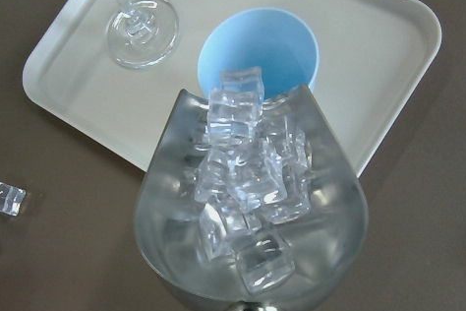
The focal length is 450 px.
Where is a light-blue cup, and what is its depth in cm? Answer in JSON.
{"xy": [270, 38], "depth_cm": 30.2}
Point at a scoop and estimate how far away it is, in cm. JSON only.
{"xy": [324, 238], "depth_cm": 14.8}
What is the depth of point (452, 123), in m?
0.33
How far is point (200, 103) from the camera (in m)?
0.18
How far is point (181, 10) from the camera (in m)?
0.40
